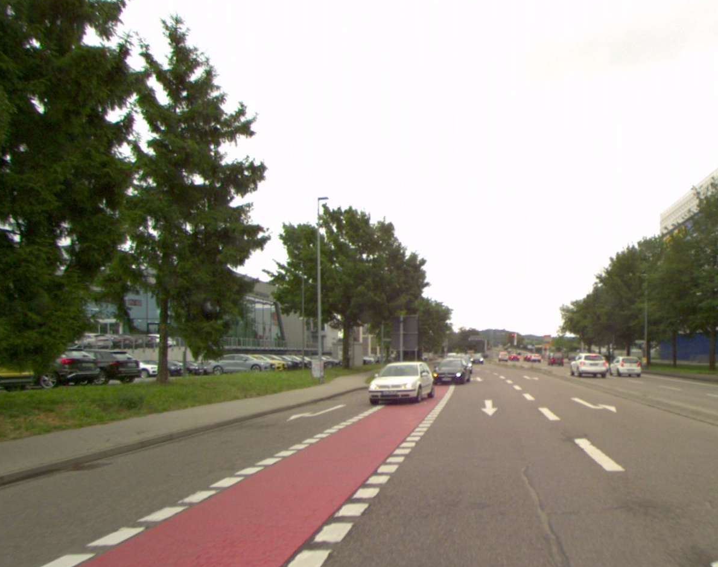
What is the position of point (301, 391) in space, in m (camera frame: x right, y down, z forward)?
(-2.38, 5.04, 26.17)

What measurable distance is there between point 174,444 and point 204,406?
652cm

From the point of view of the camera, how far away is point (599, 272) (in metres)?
74.0

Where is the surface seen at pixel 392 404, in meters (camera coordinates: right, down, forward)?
(1.32, 4.31, 19.40)

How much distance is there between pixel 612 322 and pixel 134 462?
66607mm

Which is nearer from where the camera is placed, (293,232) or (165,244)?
(165,244)

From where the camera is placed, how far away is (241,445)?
11.4m

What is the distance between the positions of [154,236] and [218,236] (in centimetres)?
249

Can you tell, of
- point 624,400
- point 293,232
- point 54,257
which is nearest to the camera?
point 54,257

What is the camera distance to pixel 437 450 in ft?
30.8

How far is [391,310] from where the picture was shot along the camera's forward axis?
5031 centimetres

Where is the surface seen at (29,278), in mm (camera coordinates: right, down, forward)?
(-6257, 27, 12752)

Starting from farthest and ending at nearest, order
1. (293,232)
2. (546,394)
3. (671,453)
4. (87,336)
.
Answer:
(293,232), (546,394), (87,336), (671,453)

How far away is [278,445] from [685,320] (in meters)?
56.0

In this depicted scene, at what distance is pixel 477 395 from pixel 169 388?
36.7 feet

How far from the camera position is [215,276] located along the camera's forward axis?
2144 centimetres

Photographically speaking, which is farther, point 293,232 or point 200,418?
point 293,232

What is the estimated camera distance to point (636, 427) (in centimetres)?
1066

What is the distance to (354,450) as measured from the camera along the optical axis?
999 centimetres

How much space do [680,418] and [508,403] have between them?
6.51 m

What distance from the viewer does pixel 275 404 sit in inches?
783

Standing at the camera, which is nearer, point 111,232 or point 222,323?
point 111,232

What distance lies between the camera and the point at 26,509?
23.9 feet
